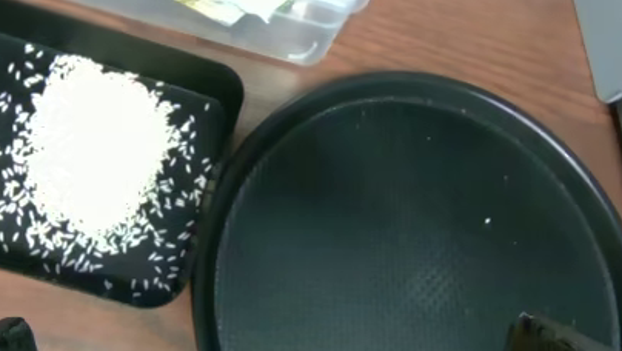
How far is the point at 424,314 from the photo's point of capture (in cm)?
39.2

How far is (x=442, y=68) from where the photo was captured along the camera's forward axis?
47.9 cm

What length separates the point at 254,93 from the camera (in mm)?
422

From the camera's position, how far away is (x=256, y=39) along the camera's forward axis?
42.4cm

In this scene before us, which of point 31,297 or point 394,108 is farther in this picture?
point 394,108

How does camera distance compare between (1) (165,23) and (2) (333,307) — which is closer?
(2) (333,307)

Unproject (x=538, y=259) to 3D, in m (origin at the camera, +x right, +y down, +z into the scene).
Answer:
(0.189, 0.070, 0.432)

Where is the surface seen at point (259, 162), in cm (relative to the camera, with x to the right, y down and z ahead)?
(-4.1, -1.0, 39.6)

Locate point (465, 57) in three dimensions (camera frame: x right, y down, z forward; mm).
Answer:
(148, -114, 490)

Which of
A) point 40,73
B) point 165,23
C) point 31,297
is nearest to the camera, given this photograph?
point 31,297

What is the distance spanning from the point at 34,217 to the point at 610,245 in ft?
1.522

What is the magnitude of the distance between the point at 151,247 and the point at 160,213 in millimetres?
26

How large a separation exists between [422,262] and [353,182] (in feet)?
0.273

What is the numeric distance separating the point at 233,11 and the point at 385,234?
0.215 meters

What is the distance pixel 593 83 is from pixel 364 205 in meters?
0.287

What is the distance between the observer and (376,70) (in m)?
0.461

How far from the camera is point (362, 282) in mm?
388

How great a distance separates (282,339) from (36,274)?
6.98 inches

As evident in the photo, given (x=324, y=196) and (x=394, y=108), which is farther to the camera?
(x=394, y=108)

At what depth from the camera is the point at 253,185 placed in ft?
1.282

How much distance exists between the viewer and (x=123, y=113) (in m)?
0.386

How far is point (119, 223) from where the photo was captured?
358mm

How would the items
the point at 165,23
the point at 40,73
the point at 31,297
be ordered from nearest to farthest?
the point at 31,297 → the point at 40,73 → the point at 165,23
